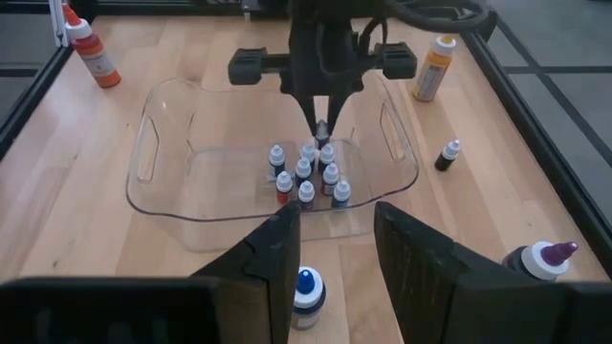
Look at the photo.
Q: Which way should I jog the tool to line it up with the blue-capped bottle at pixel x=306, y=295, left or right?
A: Left
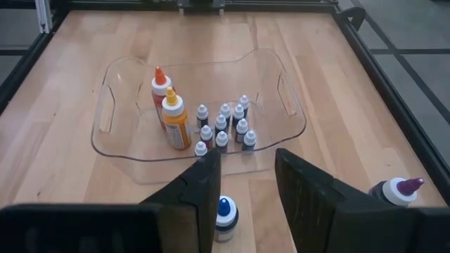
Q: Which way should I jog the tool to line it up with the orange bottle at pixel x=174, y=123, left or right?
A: Left
